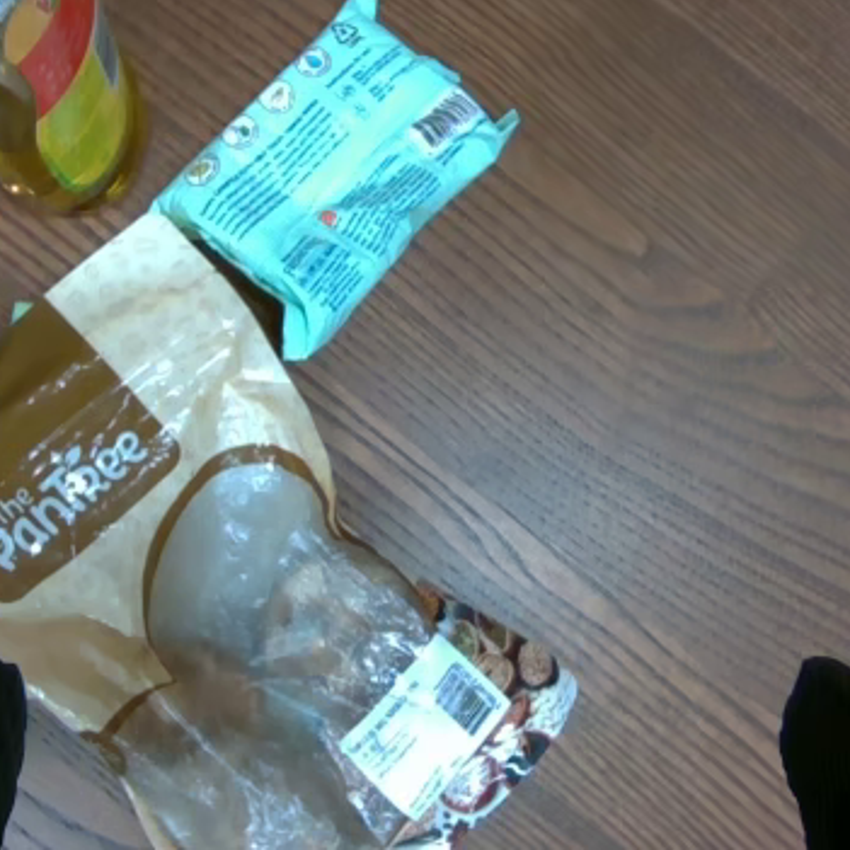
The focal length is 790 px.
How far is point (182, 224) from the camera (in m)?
0.27
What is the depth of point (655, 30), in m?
0.33
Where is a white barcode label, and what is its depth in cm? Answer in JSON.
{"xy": [441, 708], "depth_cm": 25.5}
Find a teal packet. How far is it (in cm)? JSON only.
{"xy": [311, 192], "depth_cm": 27.1}
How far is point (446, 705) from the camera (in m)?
0.26
